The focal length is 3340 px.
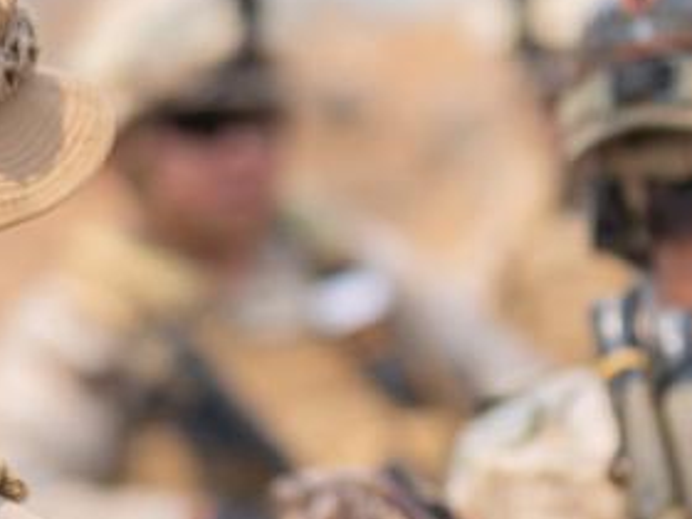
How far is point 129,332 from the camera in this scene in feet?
22.4

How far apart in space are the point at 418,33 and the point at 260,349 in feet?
101

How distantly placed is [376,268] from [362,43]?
100 ft

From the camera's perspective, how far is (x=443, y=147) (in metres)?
33.5

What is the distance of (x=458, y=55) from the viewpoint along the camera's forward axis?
118ft

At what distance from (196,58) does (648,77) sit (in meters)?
2.93

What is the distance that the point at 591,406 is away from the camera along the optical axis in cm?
416

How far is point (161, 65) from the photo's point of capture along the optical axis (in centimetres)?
694

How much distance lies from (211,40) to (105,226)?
45 cm

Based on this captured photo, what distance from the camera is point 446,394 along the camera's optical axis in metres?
7.35

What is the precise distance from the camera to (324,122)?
31.7 m

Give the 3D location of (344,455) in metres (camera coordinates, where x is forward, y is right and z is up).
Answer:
(6.95, 0.00, -0.41)

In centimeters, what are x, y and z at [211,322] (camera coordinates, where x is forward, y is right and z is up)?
(694, -28, -13)

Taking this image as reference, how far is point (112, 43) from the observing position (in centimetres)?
693

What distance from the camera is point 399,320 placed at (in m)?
7.35

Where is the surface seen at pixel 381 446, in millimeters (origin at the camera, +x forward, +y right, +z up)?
(7027, 74, -391)
